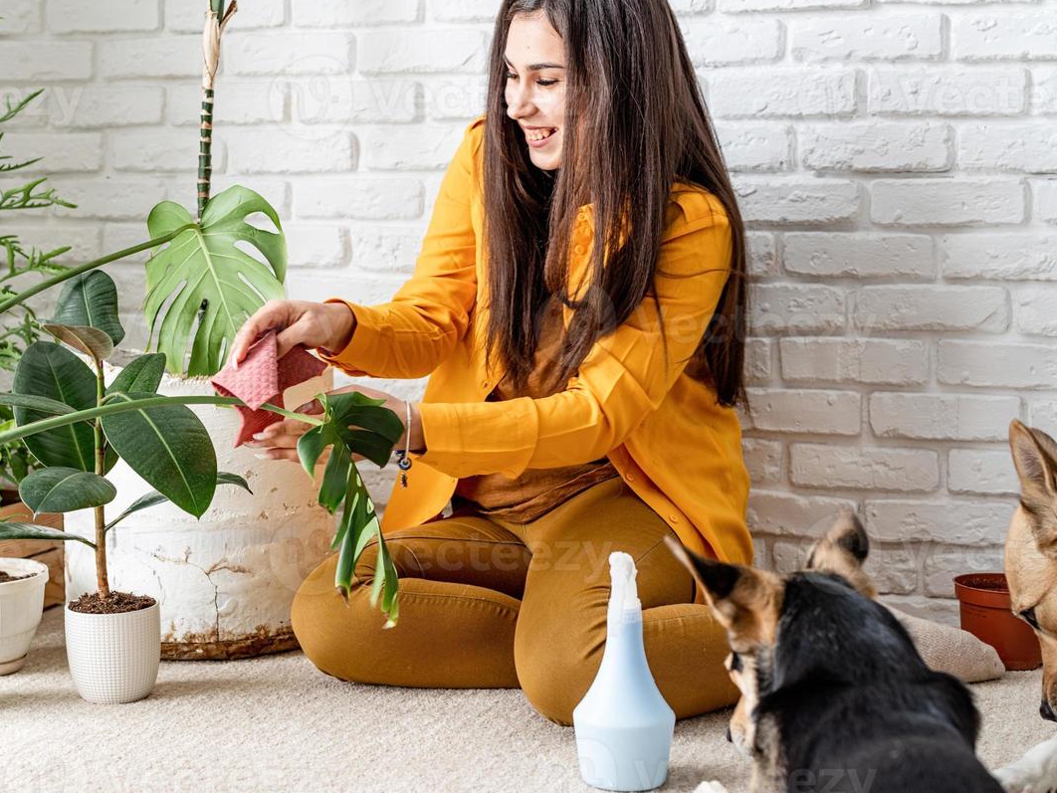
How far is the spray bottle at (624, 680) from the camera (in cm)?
176.7
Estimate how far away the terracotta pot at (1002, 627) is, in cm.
221.9
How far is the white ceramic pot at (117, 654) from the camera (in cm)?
210.4
